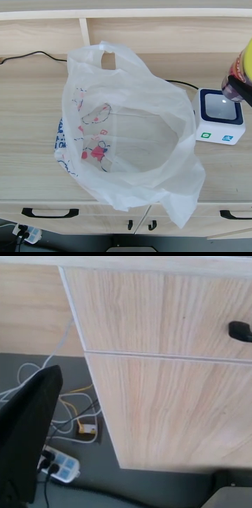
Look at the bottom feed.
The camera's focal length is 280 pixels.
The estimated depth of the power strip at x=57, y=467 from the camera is 1010 mm.
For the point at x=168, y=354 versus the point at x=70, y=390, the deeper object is the point at x=70, y=390.
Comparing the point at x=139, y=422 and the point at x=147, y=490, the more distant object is the point at x=147, y=490.
